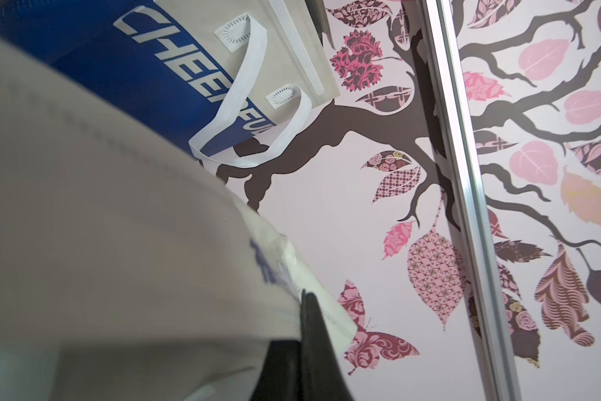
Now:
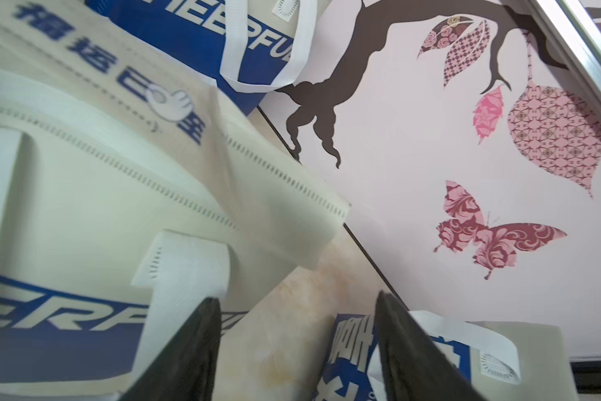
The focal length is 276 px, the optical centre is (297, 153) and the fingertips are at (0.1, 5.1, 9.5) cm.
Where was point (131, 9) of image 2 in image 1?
[112, 41]
